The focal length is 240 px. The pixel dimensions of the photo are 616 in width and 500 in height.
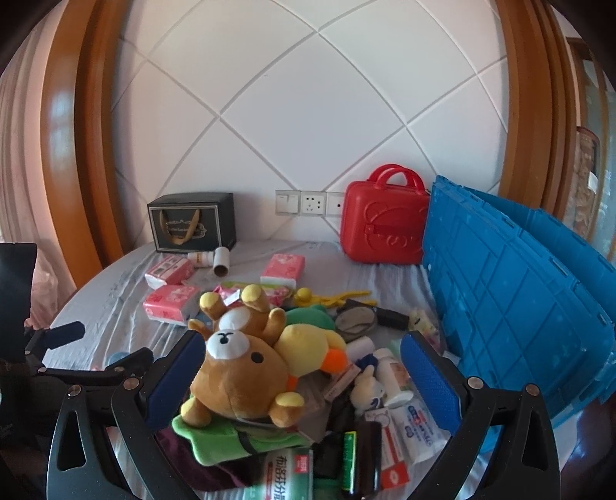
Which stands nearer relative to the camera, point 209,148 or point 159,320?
point 159,320

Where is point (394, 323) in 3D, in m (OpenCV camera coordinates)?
(0.195, 0.130, 0.471)

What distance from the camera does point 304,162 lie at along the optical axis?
703 millimetres

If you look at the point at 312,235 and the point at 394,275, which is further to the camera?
the point at 312,235

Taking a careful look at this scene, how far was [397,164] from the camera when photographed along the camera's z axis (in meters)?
0.70

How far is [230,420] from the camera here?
9.08 inches

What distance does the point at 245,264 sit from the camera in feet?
2.23

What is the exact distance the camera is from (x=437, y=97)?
1.835 feet

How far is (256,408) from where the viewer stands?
220 mm

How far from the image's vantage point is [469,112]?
56.8cm

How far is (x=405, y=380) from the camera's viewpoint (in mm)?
325

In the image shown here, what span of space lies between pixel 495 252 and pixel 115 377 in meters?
0.41

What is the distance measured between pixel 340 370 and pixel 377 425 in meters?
0.10

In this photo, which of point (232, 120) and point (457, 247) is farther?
point (232, 120)

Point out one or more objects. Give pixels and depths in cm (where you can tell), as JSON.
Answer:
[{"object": "upright blue crate", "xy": [512, 292]}, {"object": "yellow duck plush", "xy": [308, 346], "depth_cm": 28.1}, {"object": "red case", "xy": [385, 227], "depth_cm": 62.9}]

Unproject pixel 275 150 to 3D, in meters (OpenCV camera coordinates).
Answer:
(-0.086, -0.353, 0.681)

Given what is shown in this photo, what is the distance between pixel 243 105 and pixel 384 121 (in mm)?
443

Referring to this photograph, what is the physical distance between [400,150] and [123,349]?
0.95m
